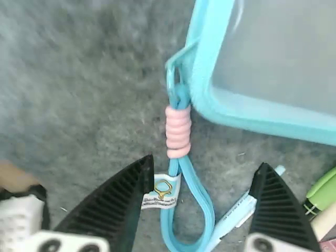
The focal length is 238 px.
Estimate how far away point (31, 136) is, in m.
0.16
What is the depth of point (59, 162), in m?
0.17
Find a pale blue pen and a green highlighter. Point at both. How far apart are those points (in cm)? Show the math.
Pale blue pen: pixel (236, 209), depth: about 17.8 cm
Green highlighter: pixel (322, 192), depth: about 16.6 cm
Gap in the image plane: about 5.9 cm
Depth gap = 17.8 - 16.6 = 1.2 cm
Distance = sqrt(gap in the image plane^2 + depth gap^2) = sqrt(5.9^2 + 1.2^2) = 6.0 cm
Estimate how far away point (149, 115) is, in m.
0.15
